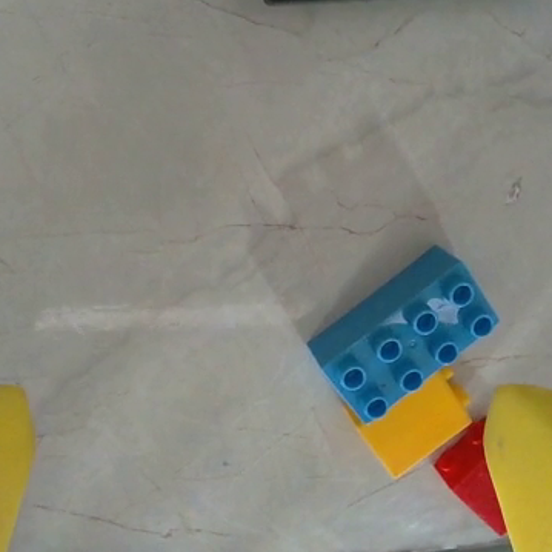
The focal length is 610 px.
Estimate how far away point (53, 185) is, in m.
0.20
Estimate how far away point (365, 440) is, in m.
0.24
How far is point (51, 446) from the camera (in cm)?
21.9
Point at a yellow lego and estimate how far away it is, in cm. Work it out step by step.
Location: (428, 417)
Edges: (368, 444), (457, 387)
Size in pixels = √((457 − 368)² + (444 − 387)²) = 106 px
Real size ≈ 4.1 cm
Depth = focal length × real size / size in pixels = 610 × 4.1 / 106 = 23.6 cm
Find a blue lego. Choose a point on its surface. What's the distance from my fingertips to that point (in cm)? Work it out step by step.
Where the fingertips would meet: at (259, 418), depth ≈ 9.3 cm
Blue lego: at (428, 314), depth ≈ 21.4 cm
Ahead = object depth − fingertip depth = 21.4 − 9.3 = 12.1 cm
Right of the fingertips ≈ 6.1 cm
Down from the fingertips ≈ 0.9 cm
Straight-line distance = √(ahead² + right² + down²) = √(12.1² + 6.1² + 0.9²) = 13.6 cm
